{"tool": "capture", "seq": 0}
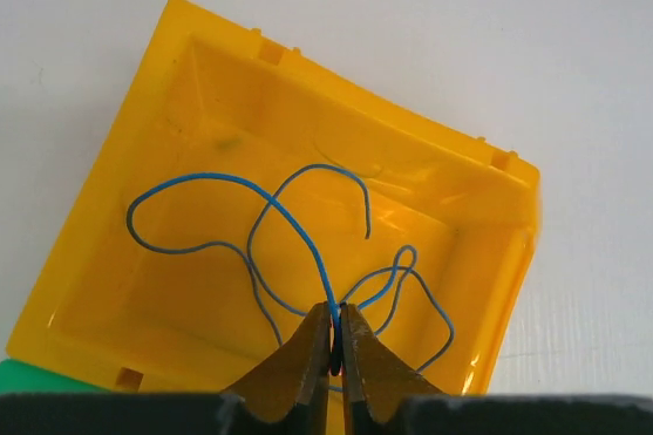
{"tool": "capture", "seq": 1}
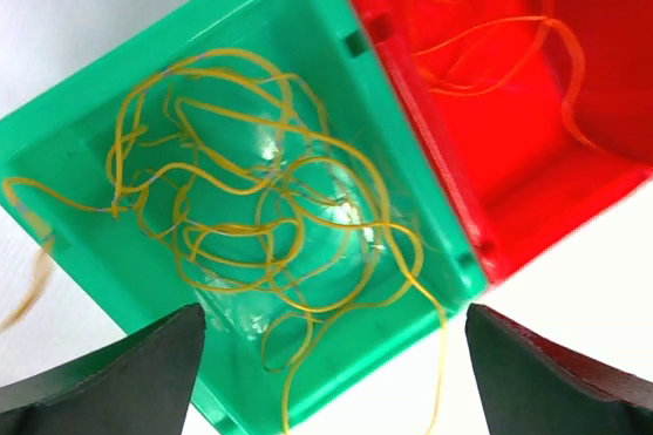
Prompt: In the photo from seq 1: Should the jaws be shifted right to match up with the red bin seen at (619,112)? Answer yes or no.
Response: yes

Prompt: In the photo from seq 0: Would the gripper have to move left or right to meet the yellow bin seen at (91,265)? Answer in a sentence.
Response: Relative to the gripper, the yellow bin seen at (91,265) is on the left.

